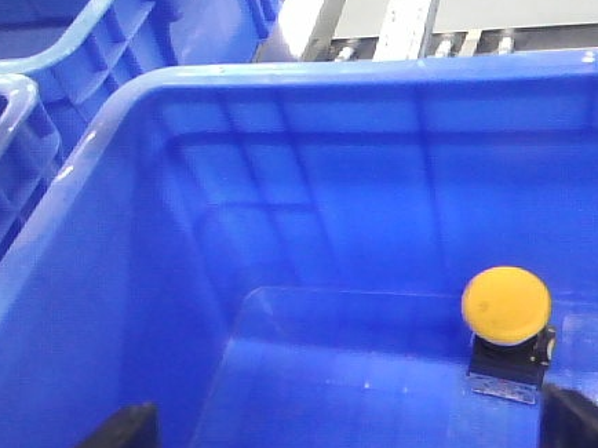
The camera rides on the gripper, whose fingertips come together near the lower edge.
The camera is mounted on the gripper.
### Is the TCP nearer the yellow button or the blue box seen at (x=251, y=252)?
The yellow button

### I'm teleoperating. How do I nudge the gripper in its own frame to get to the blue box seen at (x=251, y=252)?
51 mm left, 62 mm down, 273 mm forward

